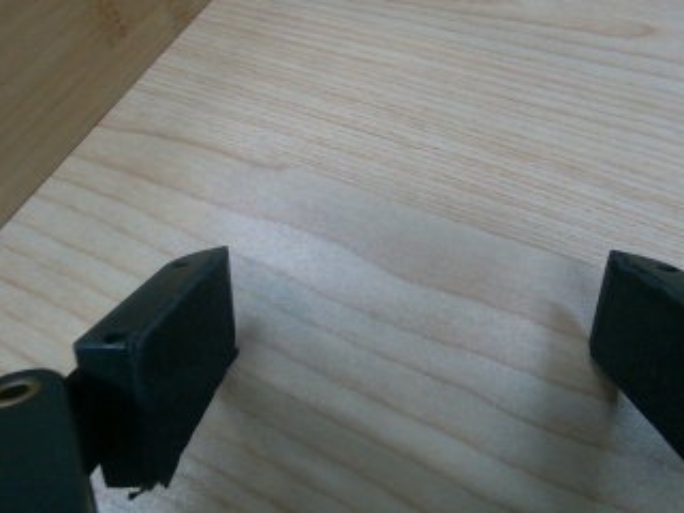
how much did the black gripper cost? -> can't tell from the photo
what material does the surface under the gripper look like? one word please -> wood
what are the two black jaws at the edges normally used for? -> they're normally used for gripping and picking things up.
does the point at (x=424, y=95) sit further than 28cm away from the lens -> no
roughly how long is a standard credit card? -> a standard credit card is about 8.6 cm long.
